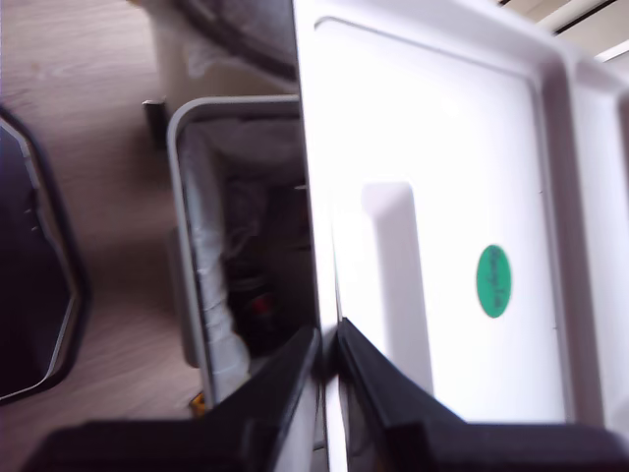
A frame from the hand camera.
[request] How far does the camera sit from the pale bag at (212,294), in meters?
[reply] It's about 0.284 meters away.
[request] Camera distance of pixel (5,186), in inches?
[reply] That's 29.1 inches.
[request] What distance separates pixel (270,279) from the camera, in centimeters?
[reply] 51.8 centimeters from the camera.
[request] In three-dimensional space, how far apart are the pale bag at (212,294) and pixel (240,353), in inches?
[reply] ~2.0 inches
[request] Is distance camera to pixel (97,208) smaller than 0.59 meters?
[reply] No
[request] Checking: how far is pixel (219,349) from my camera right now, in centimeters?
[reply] It's roughly 28.3 centimeters from the lens.
